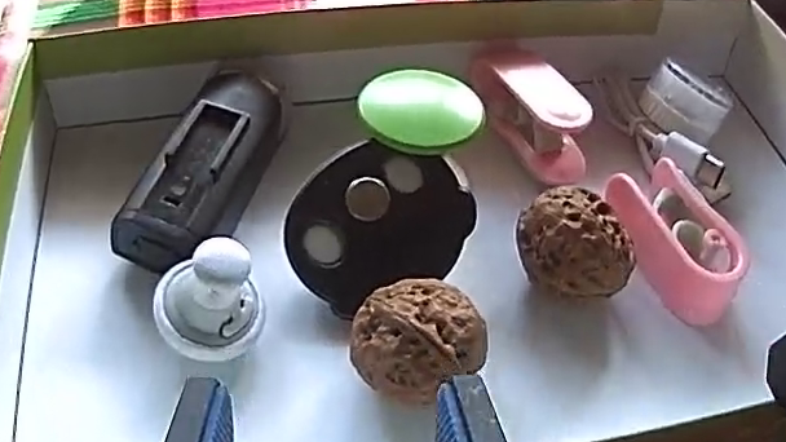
Prompt: Turn the image a quarter turn counterclockwise. Which of the green-topped knob at (407, 109) or the walnut at (422, 331) would then be further right?
Response: the walnut

Prompt: Of the pink stapler at (537, 109) or the green-topped knob at (407, 109), which one would someone be wrong to call the one on the left in this photo?
Response: the pink stapler

Prompt: If the green-topped knob at (407, 109) is to end up where the pink stapler at (537, 109) is now, must it go left or right in the camera view?
Response: right

Prompt: If the photo is rotated 90 degrees clockwise, which ends up farther left: the green-topped knob at (407, 109) or the walnut at (422, 331)?
Response: the walnut

